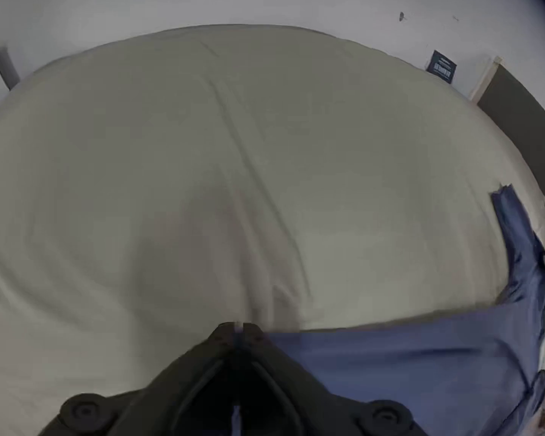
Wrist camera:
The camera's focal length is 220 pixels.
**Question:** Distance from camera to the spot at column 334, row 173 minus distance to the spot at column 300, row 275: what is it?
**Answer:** The gap is 2.0 inches.

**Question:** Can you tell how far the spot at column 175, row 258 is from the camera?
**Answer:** That's 5.2 inches.

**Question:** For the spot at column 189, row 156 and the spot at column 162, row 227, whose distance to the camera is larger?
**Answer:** the spot at column 189, row 156

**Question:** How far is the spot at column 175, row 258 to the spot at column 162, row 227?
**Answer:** They're about 1.0 inches apart.

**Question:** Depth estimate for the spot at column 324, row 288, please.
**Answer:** Around 5.3 inches.

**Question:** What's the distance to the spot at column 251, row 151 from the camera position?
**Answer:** About 7.4 inches from the camera.

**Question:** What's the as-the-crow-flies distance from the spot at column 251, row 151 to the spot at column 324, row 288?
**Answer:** ~5.1 inches

